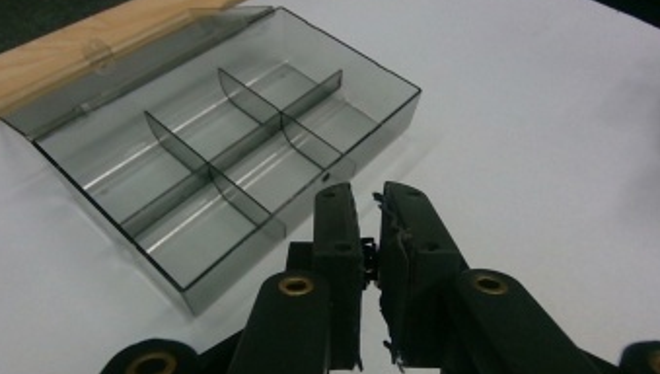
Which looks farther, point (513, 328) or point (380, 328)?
point (380, 328)

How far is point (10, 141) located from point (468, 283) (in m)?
0.307

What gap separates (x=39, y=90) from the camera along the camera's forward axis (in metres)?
0.302

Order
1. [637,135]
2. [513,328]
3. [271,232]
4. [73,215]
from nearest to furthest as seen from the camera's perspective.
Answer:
[513,328] → [271,232] → [73,215] → [637,135]

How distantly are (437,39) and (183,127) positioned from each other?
0.744 ft

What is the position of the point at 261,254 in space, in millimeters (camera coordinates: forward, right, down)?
(227, -37, 36)

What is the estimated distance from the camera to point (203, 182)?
0.250 metres

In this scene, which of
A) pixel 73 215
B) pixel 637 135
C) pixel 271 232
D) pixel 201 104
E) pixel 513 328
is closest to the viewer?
pixel 513 328

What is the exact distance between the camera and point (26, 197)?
24.6 cm

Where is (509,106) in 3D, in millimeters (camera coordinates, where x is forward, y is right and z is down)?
(327, 137, -62)

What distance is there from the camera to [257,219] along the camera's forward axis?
0.236 meters

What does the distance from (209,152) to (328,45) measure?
0.355ft

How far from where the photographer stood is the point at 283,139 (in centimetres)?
28.1

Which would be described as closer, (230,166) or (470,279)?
(470,279)

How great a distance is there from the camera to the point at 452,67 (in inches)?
13.79

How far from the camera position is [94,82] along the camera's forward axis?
11.65 inches

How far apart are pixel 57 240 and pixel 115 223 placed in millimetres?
65

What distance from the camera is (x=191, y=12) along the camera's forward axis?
37.4cm

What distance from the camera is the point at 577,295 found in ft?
0.776

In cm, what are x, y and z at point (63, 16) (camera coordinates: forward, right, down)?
(140.7, -88.4, -56.4)

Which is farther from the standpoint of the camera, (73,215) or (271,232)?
(73,215)

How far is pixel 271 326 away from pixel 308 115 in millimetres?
244

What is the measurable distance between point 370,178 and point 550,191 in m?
0.119
